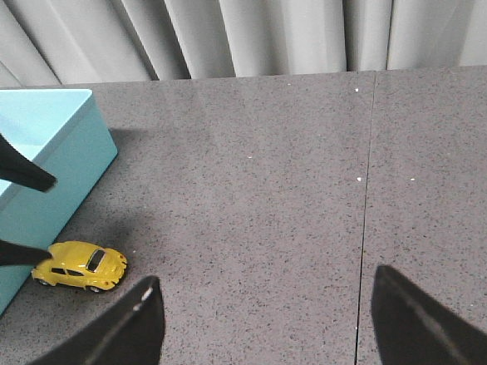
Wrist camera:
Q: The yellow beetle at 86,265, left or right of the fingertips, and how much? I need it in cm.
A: Left: 18.6 cm
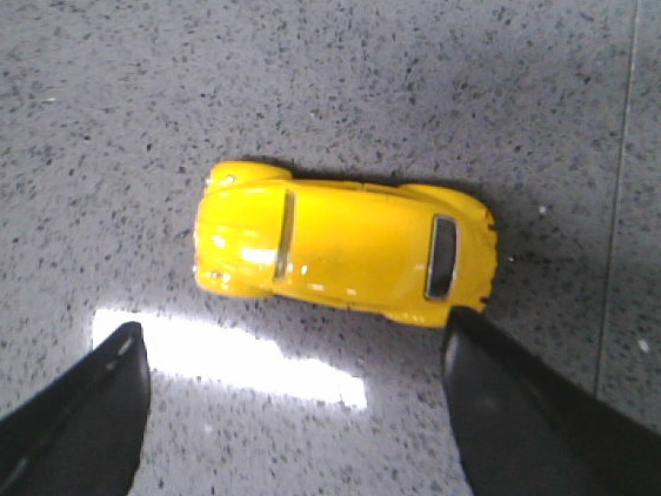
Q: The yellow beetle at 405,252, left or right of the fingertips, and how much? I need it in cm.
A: Right: 3.2 cm
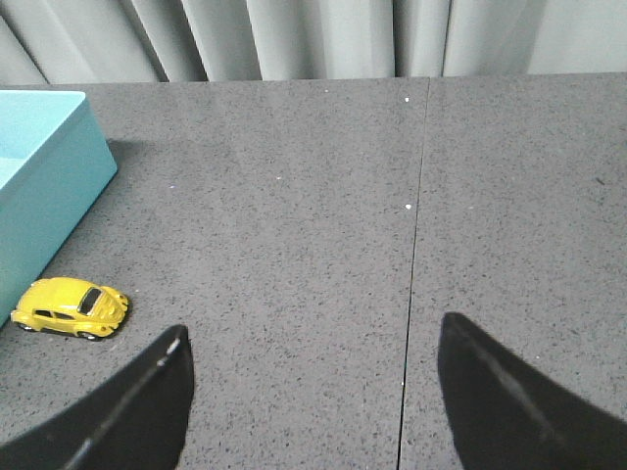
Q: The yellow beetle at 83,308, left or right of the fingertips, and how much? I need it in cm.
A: Left: 19.6 cm
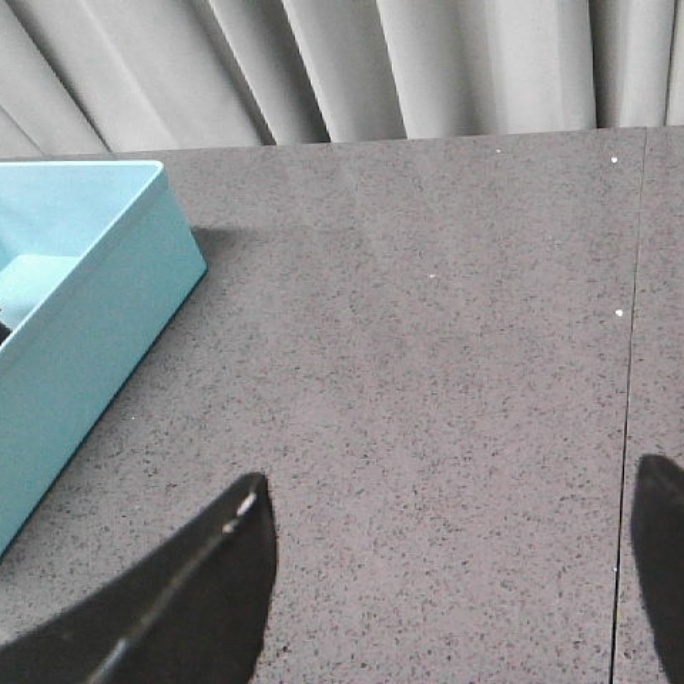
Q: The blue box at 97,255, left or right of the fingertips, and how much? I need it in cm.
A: Left: 24.1 cm
